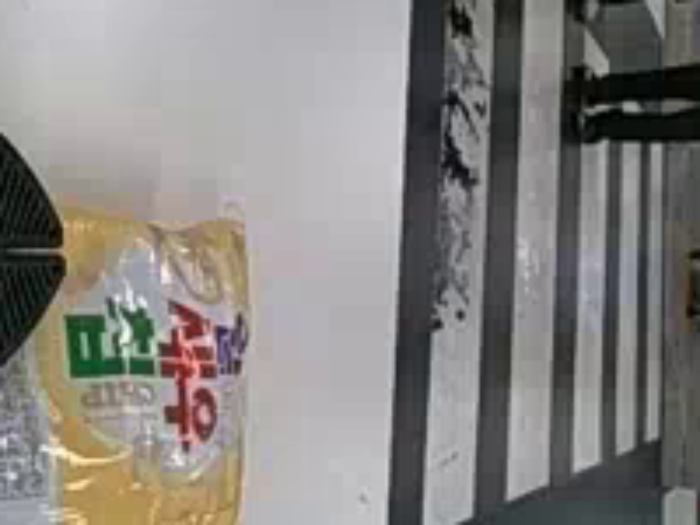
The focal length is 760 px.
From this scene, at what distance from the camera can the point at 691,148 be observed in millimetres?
6646

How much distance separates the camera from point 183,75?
0.32 m

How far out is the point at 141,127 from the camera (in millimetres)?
303

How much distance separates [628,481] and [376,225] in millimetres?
4790

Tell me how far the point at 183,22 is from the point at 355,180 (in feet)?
0.51

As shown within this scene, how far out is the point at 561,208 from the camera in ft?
11.59

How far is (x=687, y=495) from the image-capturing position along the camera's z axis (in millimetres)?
6895

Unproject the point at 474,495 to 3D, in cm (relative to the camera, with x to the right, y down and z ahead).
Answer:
(41.2, 78.6, 261.9)

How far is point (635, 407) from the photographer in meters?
4.88

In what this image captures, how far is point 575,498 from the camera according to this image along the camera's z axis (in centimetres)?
372.4

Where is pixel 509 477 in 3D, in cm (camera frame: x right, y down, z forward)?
(58.9, 80.8, 291.7)

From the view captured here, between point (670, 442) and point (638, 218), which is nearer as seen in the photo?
point (638, 218)

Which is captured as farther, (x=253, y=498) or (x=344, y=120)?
(x=344, y=120)

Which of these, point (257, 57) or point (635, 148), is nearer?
point (257, 57)

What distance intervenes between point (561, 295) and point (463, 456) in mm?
1236

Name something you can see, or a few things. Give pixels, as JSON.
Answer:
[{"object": "snack bag", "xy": [148, 355]}]

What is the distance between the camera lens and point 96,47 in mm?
282

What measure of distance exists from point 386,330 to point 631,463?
481.2 centimetres
